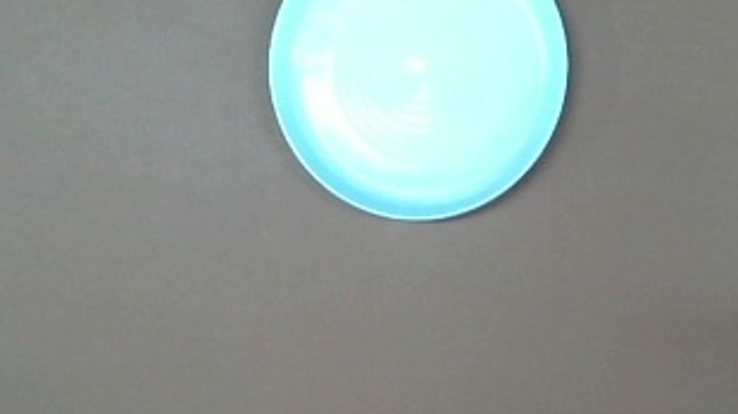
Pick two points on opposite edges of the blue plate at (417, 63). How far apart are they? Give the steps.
True size ~ 18.4 cm
Opposite edges: (270, 66), (565, 66)
Size in pixels = 565 - 270 = 295 px
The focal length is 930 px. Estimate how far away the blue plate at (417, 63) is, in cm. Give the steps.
Depth = focal length * true size / size in pixels = 930 * 18.4 / 295 = 58.0 cm
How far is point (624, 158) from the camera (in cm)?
58.4
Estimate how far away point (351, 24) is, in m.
0.575
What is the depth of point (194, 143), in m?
0.600
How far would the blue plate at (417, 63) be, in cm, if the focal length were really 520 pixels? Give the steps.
Depth = focal length * true size / size in pixels = 520 * 18.4 / 295 = 32.4 cm
